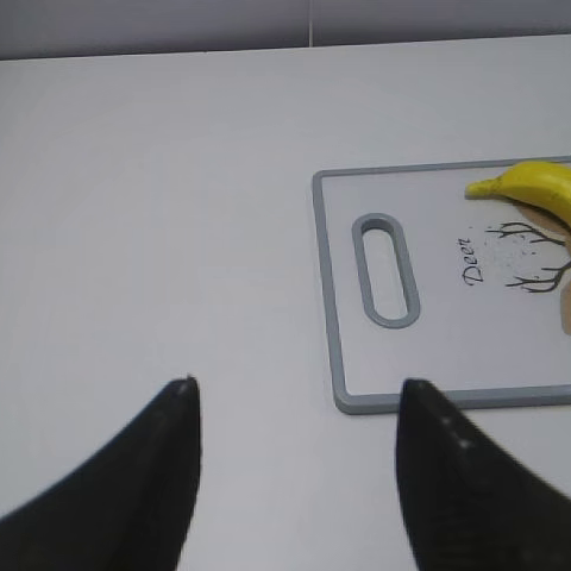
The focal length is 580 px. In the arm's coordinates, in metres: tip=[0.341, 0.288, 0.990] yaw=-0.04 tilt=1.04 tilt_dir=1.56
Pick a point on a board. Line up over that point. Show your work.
Board: pixel (426, 350)
Spot straight below the gripper: below the image
Error right in the image ≈ 0.083 m
Error up in the image ≈ 0.157 m
Image right, in the arm's axes = (cos(yaw), sin(yaw)) = (cos(-0.04), sin(-0.04)) = (0.999, -0.040)
Image up, in the arm's axes = (-sin(yaw), cos(yaw)) = (0.040, 0.999)
Move = error right × image right + error up × image up = 0.083 × (0.999, -0.040) + 0.157 × (0.040, 0.999) = (0.089, 0.154) m
Goal = tip + move = (0.341, 0.288) + (0.089, 0.154) = (0.430, 0.442) m
Length of the move = √(0.089² + 0.154²) = 0.178 m
Already lined up (within 0.02 m)? 0.178 ≥ 0.02, so no
